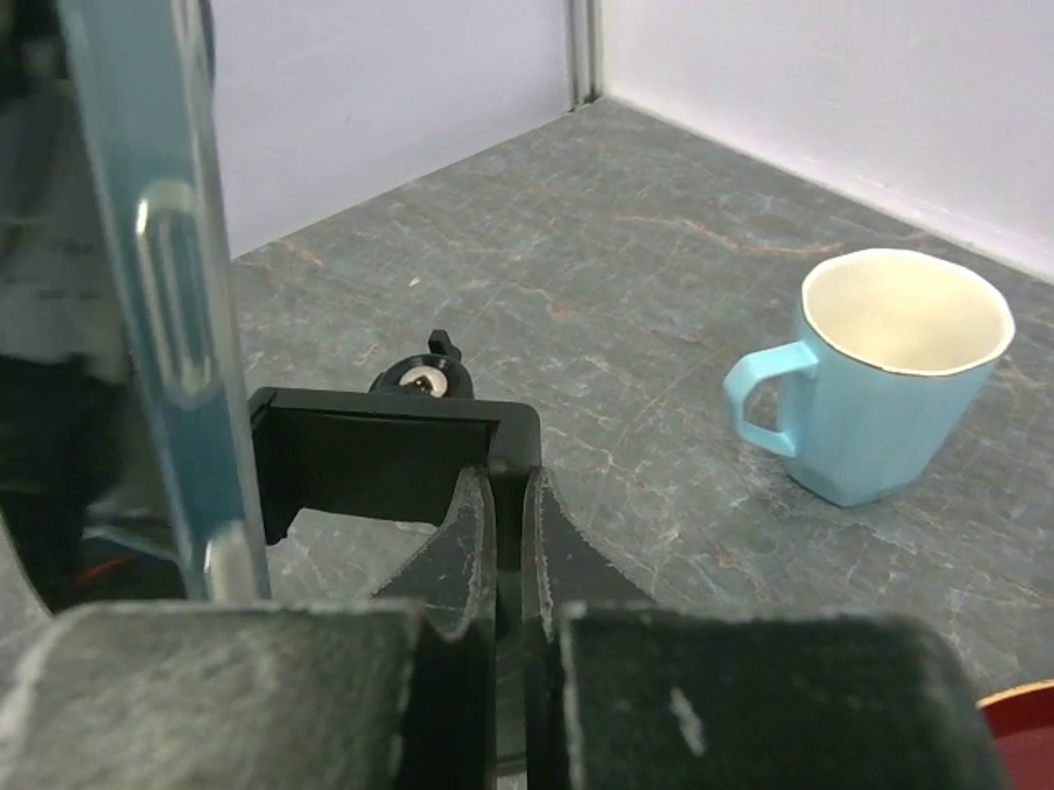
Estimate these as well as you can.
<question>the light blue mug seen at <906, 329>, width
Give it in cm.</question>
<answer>8.3 centimetres</answer>
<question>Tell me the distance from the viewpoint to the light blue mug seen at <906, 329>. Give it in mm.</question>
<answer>299 millimetres</answer>
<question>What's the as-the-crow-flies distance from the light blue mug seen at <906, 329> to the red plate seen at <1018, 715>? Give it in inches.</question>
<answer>6.4 inches</answer>
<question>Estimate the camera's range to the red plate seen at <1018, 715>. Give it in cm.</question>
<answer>24.6 centimetres</answer>
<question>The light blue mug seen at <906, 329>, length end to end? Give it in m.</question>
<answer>0.122 metres</answer>
